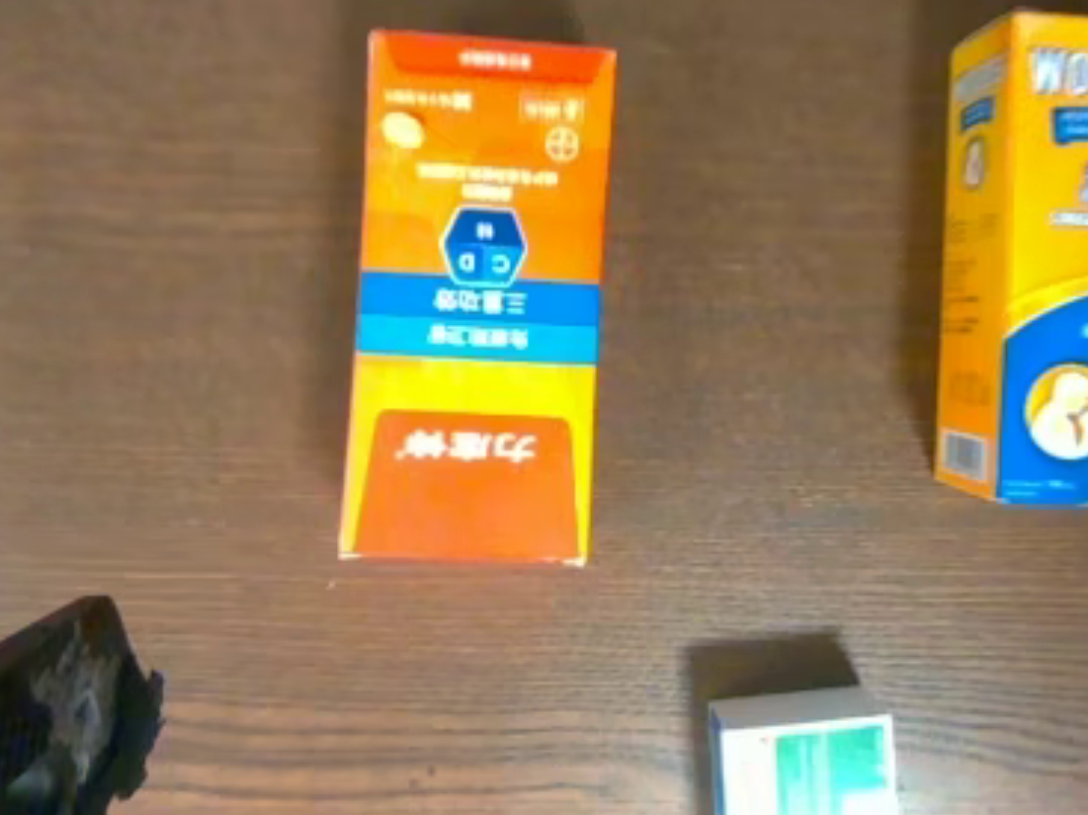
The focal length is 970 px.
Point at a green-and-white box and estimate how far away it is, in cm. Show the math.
Pixel: (798, 745)
Edges: (715, 773), (893, 759)
Span in pixels = √((893 - 715)² + (773 - 759)²) = 179 px
Real span ≈ 5.4 cm
Distance from the camera = focal length × real span / span in pixels = 970 × 5.4 / 179 = 29.3 cm
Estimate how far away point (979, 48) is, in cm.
29.8
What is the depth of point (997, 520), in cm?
32.0
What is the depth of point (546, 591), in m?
0.307
